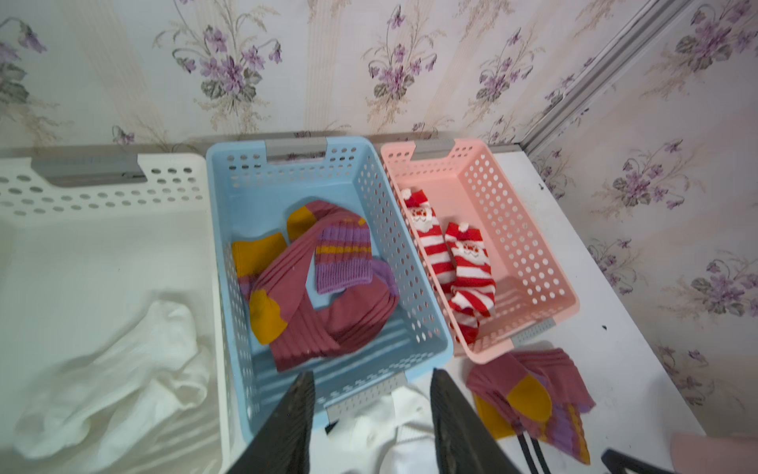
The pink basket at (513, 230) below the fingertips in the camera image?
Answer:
No.
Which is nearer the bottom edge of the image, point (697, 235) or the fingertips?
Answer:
The fingertips are nearer the bottom of the image than point (697, 235).
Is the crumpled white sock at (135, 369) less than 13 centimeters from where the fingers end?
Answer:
No.
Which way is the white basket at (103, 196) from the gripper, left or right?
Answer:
Left!
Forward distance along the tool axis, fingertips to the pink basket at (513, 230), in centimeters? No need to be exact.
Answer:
Approximately 33 centimeters.
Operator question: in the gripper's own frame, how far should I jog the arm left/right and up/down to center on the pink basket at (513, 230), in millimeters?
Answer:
Aligning the claw with the pink basket at (513, 230) in the tool frame takes 232 millimeters to the right and 107 millimeters down.
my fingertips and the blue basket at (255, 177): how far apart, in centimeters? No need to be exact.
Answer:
My estimate: 34 centimeters.
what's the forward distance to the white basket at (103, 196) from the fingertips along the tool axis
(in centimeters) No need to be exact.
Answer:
Something like 22 centimeters.
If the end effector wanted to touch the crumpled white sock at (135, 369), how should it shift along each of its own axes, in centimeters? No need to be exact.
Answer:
You'd move 22 centimeters to the left, 12 centimeters down and 10 centimeters forward.
